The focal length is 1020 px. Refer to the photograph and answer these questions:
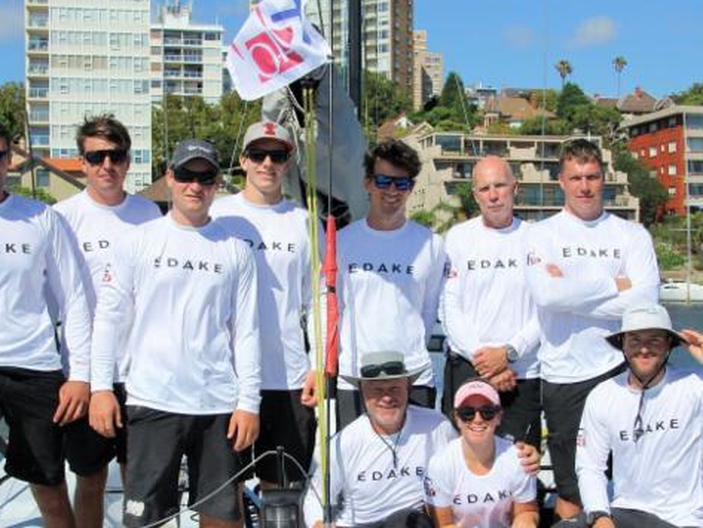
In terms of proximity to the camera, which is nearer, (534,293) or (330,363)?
(330,363)

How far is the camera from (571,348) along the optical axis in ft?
16.4

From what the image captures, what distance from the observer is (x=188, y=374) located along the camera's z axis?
4259 millimetres

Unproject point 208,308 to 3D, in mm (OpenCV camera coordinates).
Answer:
(-599, 188, 4301)

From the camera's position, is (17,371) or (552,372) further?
(552,372)

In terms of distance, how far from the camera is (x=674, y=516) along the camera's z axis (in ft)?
14.1

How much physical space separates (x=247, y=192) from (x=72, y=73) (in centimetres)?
7552

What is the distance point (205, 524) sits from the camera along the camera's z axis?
446 centimetres

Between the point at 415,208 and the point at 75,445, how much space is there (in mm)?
38704

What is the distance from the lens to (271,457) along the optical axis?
4654mm

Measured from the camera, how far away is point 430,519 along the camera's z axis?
4.58 m

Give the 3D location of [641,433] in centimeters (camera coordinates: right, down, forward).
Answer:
(124, 73, 435)

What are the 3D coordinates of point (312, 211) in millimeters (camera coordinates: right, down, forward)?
(-149, -200, 3966)

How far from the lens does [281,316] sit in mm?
4672

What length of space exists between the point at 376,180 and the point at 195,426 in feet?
4.74

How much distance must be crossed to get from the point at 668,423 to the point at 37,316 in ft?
8.86

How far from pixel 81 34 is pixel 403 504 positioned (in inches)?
3074

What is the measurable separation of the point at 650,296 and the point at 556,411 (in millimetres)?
728

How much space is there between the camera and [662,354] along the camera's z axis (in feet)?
14.4

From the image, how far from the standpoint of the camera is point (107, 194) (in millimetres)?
4967
